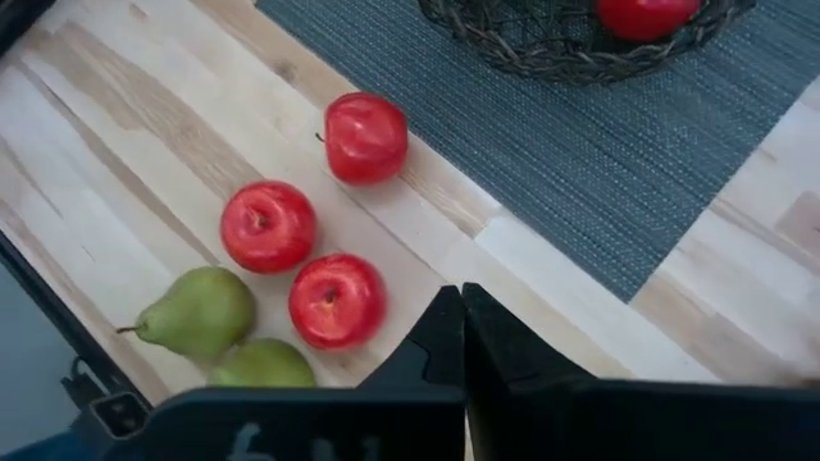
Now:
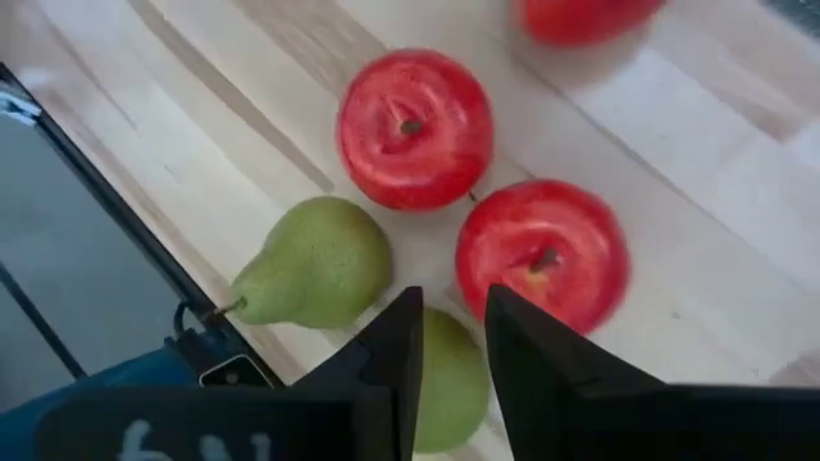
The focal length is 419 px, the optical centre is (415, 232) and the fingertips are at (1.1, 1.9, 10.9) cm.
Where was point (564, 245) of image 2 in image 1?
[344, 287]
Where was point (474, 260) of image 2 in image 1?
[298, 299]
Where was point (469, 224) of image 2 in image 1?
[297, 279]
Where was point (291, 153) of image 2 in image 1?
[189, 239]
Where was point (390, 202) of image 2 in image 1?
[251, 267]
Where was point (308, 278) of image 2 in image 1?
[194, 315]
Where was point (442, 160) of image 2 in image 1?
[281, 241]
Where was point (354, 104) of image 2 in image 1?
[231, 208]
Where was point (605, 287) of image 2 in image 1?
[367, 312]
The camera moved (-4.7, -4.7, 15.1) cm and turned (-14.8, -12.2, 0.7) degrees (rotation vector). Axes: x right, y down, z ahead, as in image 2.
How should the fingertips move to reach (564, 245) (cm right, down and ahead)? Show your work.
Same point in image 1: (344, 287)
Lens distortion: small
Corrected for the turn = (344, 287) rotated by (14.8, 12.2, -0.7) degrees = (434, 178)
Parallax in x = 434 − 564 = -130 px
Pixels from centre = 434 − 415 = 19 px
Depth = (focal length × move right − pixels from centre × move ahead) ÷ parallax = (419 × (-4.7) − 19 × 15.1) ÷ (-130) = (-1969.3 − 286.9) ÷ (-130) = -2256.2 ÷ (-130) = 17.4 cm
Right of the camera = (x − centre x) × depth ÷ focal length = (564 − 415) × 17.4 ÷ 419 = 6.2 cm
Down from the camera = (y − centre y) × depth ÷ focal length = (245 − 232) × 17.4 ÷ 419 = 0.5 cm
Offset = (right, down, depth) − fingertips = (6.2, 0.5, 17.4) − (1.1, 1.9, 10.9) = (5.1, -1.4, 6.5) cm
Between the fingers? no
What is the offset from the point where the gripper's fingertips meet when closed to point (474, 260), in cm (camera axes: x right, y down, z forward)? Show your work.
Same point in image 1: (298, 299)
Lens distortion: small
Corrected for the turn = (298, 299) rotated by (14.8, 12.2, -0.7) degrees = (391, 190)
Parallax in x = 391 − 474 = -83 px
Pixels from centre = 391 − 415 = -24 px
Depth = (focal length × move right − pixels from centre × move ahead) ÷ parallax = (419 × (-4.7) − (-24) × 15.1) ÷ (-83) = (-1969.3 − (-362.4)) ÷ (-83) = -1606.9 ÷ (-83) = 19.4 cm
Right of the camera = (x − centre x) × depth ÷ focal length = (474 − 415) × 19.4 ÷ 419 = 2.7 cm
Down from the camera = (y − centre y) × depth ÷ focal length = (260 − 232) × 19.4 ÷ 419 = 1.3 cm
Offset = (right, down, depth) − fingertips = (2.7, 1.3, 19.4) − (1.1, 1.9, 10.9) = (1.6, -0.6, 8.5) cm
Between the fingers? no
